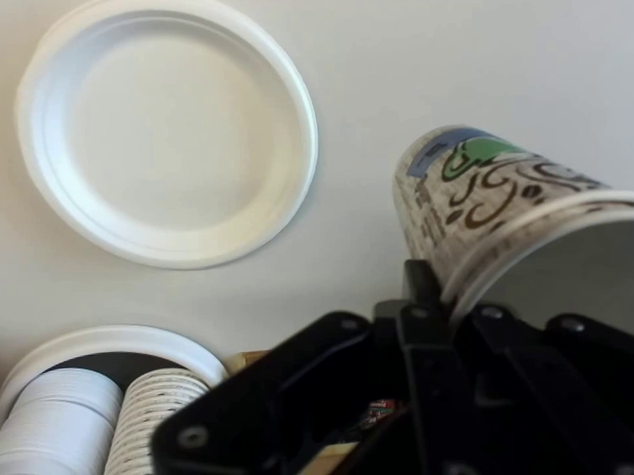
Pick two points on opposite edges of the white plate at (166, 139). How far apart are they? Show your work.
Actual span: about 22.3 cm
Edges: (16, 134), (317, 134)
Span in pixels = 317 - 16 = 301 px
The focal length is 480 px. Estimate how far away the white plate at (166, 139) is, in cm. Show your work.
Distance = focal length * actual span / span in pixels = 480 * 22.3 / 301 = 35.6 cm
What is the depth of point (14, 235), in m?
0.404
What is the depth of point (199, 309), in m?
0.473
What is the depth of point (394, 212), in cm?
46.8
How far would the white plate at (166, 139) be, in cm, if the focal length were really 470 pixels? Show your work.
Distance = focal length * actual span / span in pixels = 470 * 22.3 / 301 = 34.8 cm
